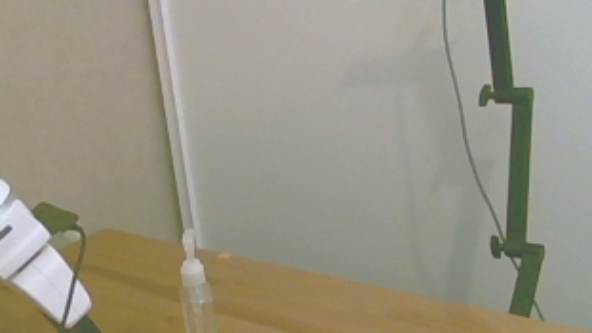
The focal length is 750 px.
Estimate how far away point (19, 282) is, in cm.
71.7
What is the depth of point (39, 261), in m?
0.72
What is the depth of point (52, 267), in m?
0.72
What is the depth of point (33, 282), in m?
0.72
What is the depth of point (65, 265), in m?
0.73
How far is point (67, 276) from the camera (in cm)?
73.1
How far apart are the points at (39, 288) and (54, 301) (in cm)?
2.0
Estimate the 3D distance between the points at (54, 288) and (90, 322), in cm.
8.8
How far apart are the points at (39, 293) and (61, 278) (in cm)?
2.6
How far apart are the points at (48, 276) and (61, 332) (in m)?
0.18
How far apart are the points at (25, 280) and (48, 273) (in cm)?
2.2
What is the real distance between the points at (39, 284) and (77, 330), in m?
0.09
